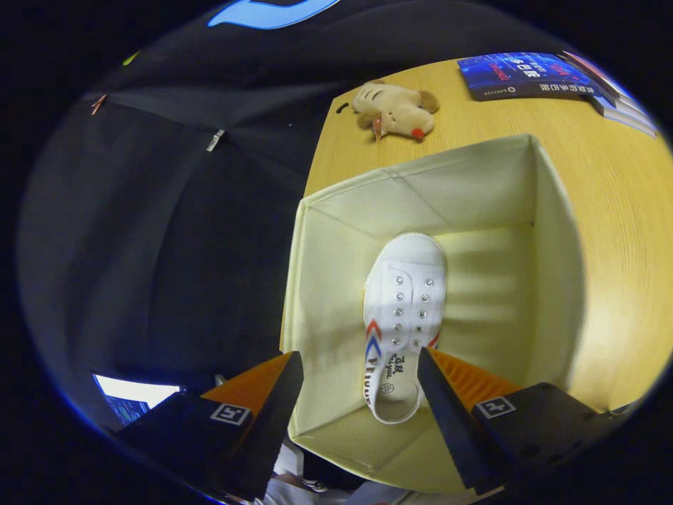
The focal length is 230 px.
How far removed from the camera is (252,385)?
0.10 metres

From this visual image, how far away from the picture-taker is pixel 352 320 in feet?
0.74

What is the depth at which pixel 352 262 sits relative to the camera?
0.23 m

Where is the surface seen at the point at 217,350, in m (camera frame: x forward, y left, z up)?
(0.691, 0.437, -0.390)

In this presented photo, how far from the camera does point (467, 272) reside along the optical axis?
239 mm

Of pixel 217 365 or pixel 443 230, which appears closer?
pixel 443 230

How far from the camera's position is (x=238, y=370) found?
72.0 centimetres

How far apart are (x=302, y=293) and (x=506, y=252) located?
21.8 cm

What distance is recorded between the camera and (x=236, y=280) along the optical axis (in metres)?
0.77

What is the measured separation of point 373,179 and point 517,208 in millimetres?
142

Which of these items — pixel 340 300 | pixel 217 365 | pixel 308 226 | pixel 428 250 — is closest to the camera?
pixel 308 226

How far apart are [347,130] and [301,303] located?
1.639 feet

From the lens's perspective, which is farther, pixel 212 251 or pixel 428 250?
pixel 212 251

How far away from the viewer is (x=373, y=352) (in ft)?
0.71

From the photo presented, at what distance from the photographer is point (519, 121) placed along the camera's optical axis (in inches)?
8.57

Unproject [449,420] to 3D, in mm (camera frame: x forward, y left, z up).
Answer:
(65, -45, -81)

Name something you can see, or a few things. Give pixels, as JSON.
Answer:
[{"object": "open box", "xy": [551, 232]}]

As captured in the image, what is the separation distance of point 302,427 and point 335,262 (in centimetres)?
18.9
